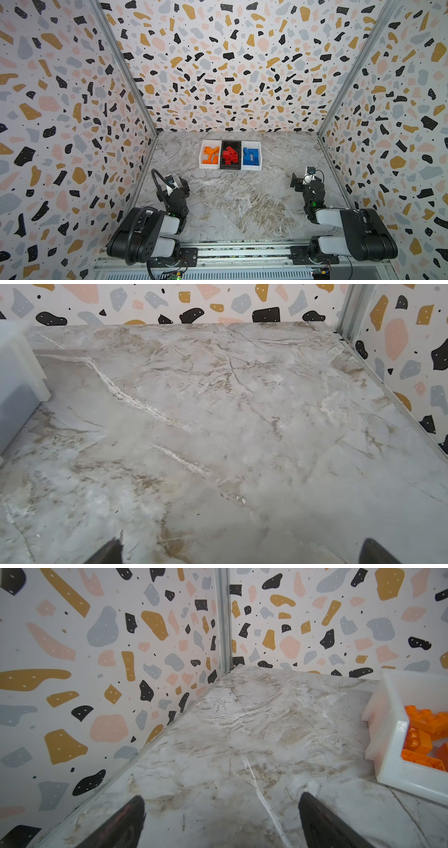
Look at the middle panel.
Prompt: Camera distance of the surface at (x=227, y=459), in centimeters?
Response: 24.1 cm

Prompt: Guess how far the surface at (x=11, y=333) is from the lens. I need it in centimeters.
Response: 24.6 cm

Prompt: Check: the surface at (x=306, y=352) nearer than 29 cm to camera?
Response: No

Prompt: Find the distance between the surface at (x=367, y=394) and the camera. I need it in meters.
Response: 0.309 m

